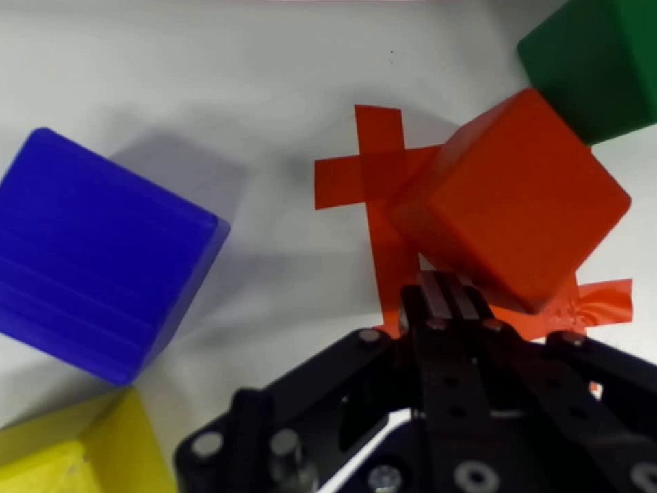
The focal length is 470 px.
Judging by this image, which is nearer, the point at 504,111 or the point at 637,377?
the point at 637,377

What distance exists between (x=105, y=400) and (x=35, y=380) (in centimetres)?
2.8

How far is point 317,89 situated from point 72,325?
4.53 inches

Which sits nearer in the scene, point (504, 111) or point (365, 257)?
point (504, 111)

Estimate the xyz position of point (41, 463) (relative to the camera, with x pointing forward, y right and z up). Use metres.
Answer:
(0.117, -0.070, -0.053)

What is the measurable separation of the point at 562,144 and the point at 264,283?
10.9 centimetres

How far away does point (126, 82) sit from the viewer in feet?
0.551

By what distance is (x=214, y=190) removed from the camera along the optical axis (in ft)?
0.563

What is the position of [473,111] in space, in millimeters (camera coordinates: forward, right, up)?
(186, 58, 54)

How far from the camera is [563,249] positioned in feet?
0.446

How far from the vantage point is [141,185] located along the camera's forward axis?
0.120m

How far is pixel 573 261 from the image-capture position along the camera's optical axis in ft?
0.447

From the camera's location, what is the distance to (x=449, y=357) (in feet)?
0.340

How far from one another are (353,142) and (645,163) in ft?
0.420

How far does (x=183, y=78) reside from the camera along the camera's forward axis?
6.72 inches

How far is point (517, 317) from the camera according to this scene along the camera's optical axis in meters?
0.187

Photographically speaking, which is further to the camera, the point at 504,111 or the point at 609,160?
the point at 609,160
